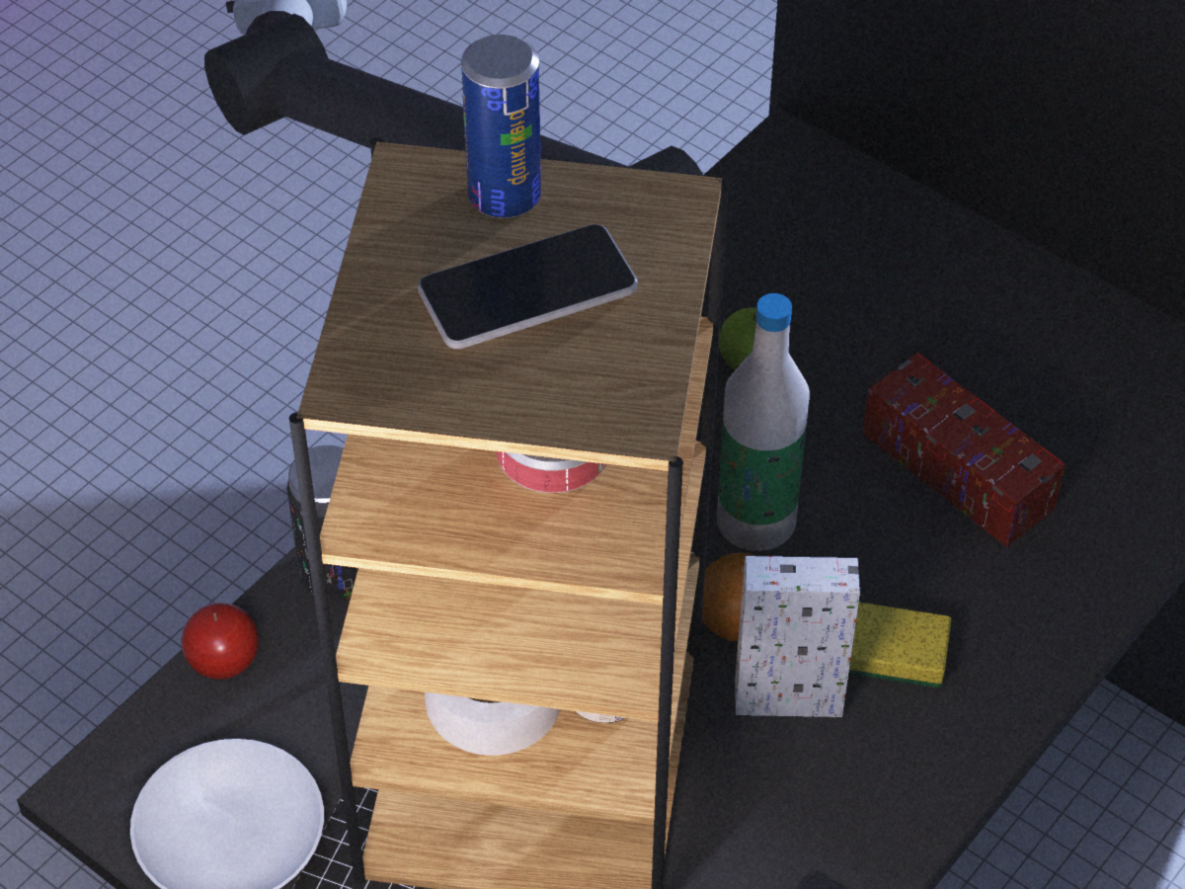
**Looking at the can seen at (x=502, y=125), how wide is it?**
5 cm

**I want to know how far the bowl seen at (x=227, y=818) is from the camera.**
220 cm

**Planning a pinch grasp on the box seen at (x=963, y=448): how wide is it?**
9 cm

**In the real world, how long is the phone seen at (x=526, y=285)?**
14 cm

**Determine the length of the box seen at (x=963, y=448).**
20 cm

